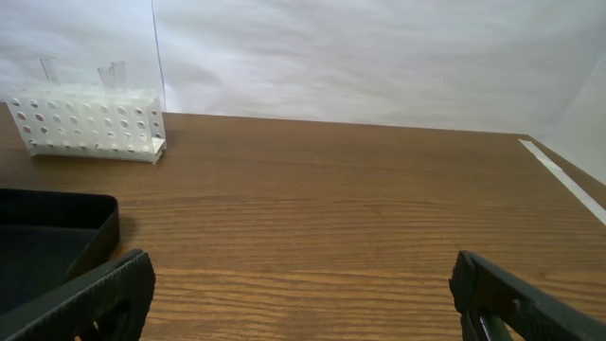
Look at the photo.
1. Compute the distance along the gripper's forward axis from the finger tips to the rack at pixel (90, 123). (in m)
Around 0.322 m.
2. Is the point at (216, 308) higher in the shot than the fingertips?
No.
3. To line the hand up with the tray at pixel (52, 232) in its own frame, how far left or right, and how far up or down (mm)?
Left by 270 mm, down by 138 mm.
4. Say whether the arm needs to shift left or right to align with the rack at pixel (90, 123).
Left.
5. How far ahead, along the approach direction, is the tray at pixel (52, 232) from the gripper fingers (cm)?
Around 18.1 cm.
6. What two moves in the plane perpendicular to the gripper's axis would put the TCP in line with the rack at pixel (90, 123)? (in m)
Left by 0.293 m, down by 0.065 m.
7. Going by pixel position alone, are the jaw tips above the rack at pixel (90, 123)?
No.
